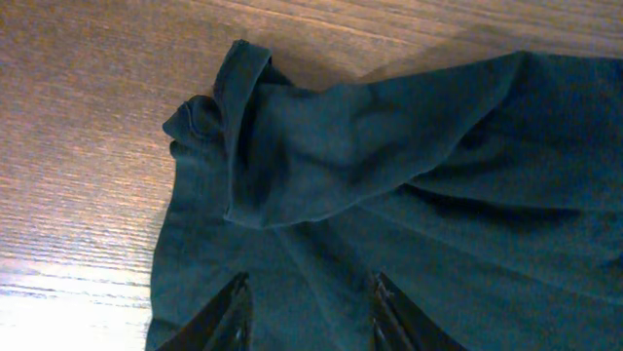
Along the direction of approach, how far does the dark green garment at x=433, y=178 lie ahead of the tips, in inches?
2.8
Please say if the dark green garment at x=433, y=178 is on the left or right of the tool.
right
